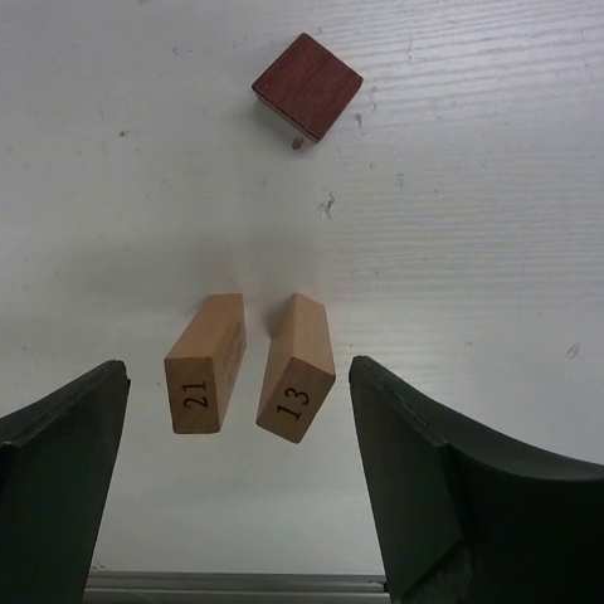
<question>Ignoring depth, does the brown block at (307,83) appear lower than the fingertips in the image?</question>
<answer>no</answer>
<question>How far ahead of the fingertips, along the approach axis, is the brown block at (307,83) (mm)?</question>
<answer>90</answer>
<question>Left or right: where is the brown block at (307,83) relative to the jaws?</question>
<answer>right</answer>
